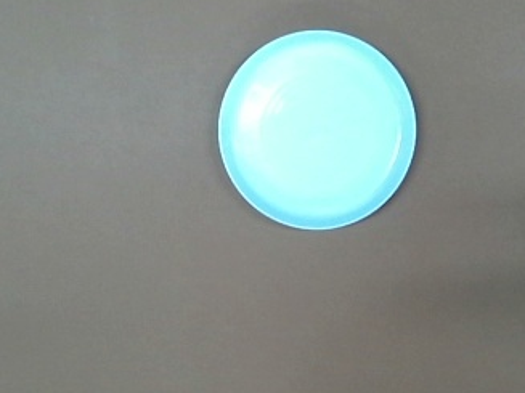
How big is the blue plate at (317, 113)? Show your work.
Actual size ≈ 18.4 cm
Edge pixels: (317, 31), (317, 228)
Apparent size = 228 − 31 = 197 px
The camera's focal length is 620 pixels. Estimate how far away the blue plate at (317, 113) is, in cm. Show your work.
Distance from the camera = focal length × actual size / apparent size = 620 × 18.4 / 197 = 57.9 cm
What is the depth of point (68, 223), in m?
0.63
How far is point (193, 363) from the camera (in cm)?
63.9
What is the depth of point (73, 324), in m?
0.64
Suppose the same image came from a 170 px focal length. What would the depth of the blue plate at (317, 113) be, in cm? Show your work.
Distance from the camera = focal length × actual size / apparent size = 170 × 18.4 / 197 = 15.9 cm
